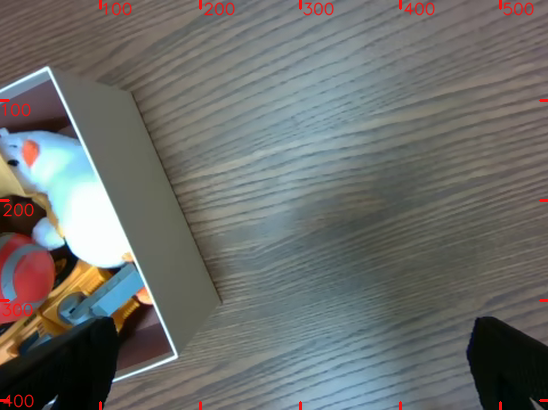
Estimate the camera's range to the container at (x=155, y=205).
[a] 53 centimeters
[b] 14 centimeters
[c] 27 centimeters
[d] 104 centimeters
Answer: c
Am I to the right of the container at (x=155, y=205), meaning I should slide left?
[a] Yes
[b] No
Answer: a
